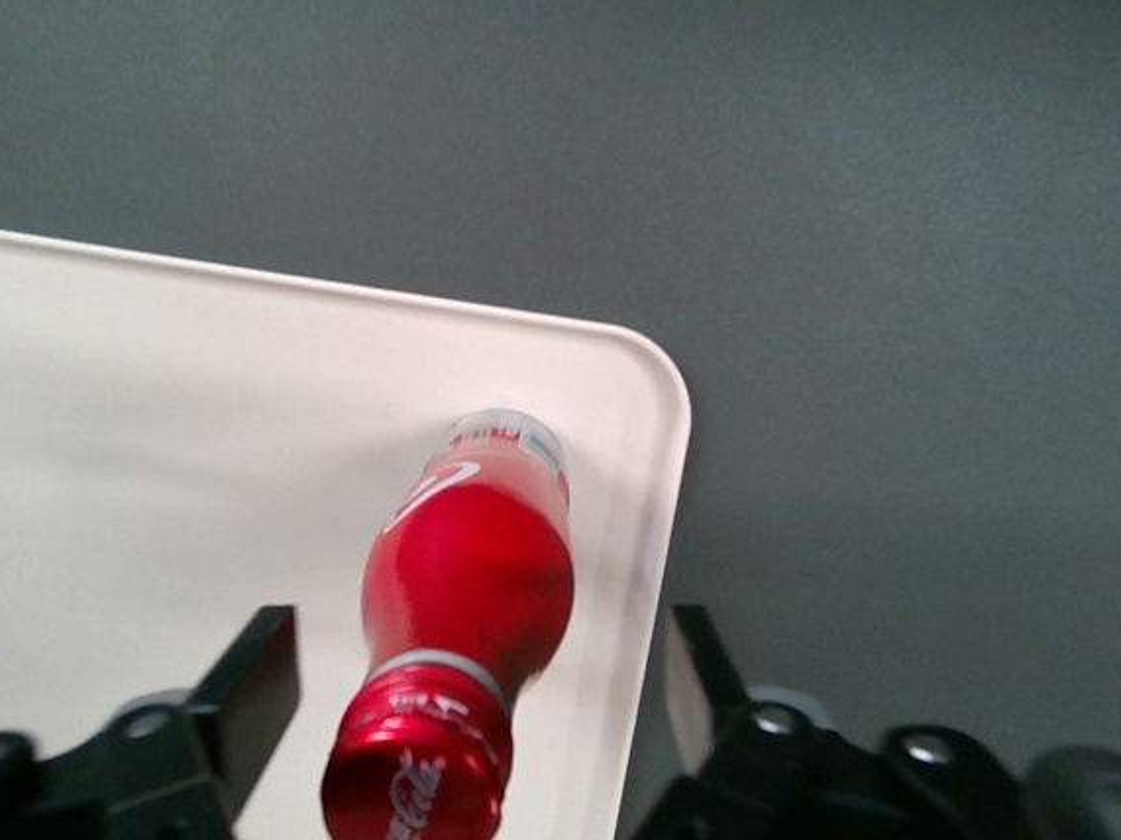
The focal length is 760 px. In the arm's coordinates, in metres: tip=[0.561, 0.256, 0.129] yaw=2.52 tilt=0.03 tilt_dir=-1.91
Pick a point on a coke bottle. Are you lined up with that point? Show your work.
Coke bottle: at (460, 627)
Spot straight below the gripper: (473, 629)
Gap right in the picture ≈ -0.002 m
Gap up in the picture ≈ 0.006 m
Picture right, in the arm's axes = (cos(yaw), sin(yaw)) = (cos(2.52), sin(2.52)) = (-0.813, 0.582)
Picture up, in the arm's axes = (-sin(yaw), cos(yaw)) = (-0.582, -0.813)
Move = gap right · picture right + gap up · picture up = -0.002 · (-0.813, 0.582) + 0.006 · (-0.582, -0.813) = (-0.002, -0.006) m
New position = tip + move = (0.561, 0.256) + (-0.002, -0.006) = (0.559, 0.250) m
Distance to move = √((-0.002)² + (-0.006)²) = 0.006 m
Lined up (within 0.02 m)? 0.006 < 0.02, so yes
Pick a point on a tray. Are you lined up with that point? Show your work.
Tray: at (101, 450)
Spot straight below the gripper: (473, 629)
Gap right in the picture ≈ -0.159 m
Gap up in the picture ≈ 0.009 m
Picture right, in the arm's axes = (cos(yaw), sin(yaw)) = (cos(2.52), sin(2.52)) = (-0.813, 0.582)
Picture up, in the arm's axes = (-sin(yaw), cos(yaw)) = (-0.582, -0.813)
Move = gap right · picture right + gap up · picture up = -0.159 · (-0.813, 0.582) + 0.009 · (-0.582, -0.813) = (0.124, -0.100) m
New position = tip + move = (0.561, 0.256) + (0.124, -0.100) = (0.685, 0.156) m
Distance to move = √(0.124² + (-0.100)²) = 0.159 m
Lined up (within 0.02 m)? 0.159 ≥ 0.02, so no
